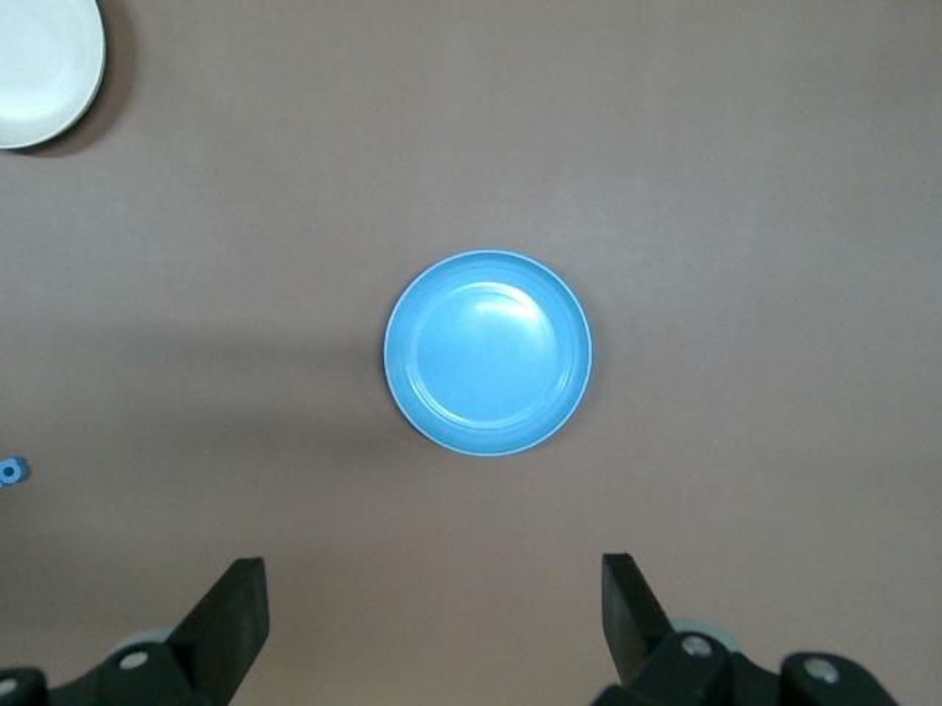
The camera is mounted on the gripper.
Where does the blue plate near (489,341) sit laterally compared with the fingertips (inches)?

1.2 in right

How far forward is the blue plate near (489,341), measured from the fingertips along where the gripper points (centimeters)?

40.2 cm

